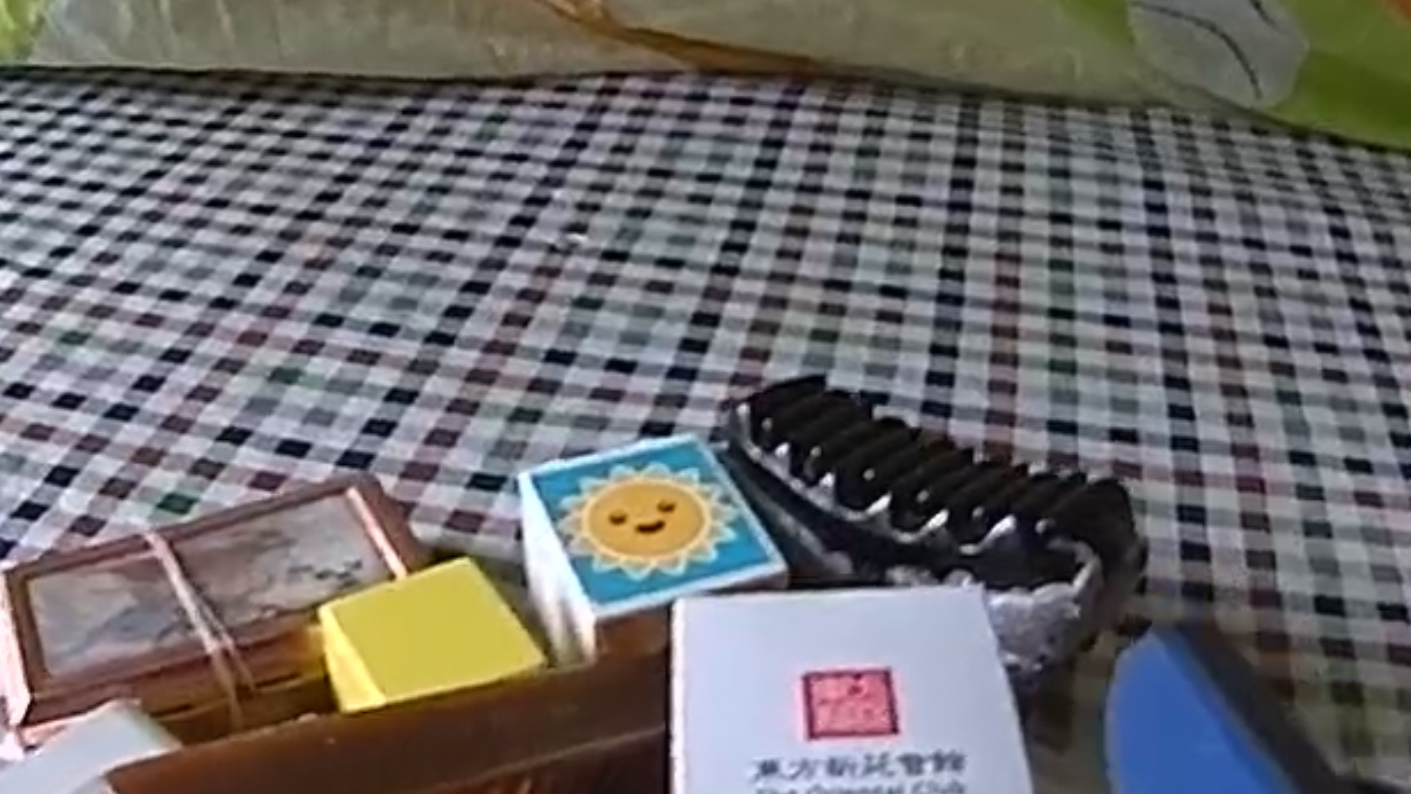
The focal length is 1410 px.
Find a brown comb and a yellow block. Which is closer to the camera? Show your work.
Brown comb: pixel (384, 790), depth: about 15.5 cm
Yellow block: pixel (430, 641), depth: about 19.5 cm
Depths: 15.5 < 19.5
Closer to the camera: brown comb
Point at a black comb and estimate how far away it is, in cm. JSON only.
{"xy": [934, 503], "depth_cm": 19.7}
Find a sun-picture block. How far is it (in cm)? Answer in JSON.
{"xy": [648, 538], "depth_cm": 21.0}
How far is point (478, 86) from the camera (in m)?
0.45
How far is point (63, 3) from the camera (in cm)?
42.9
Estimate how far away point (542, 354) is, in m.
0.31
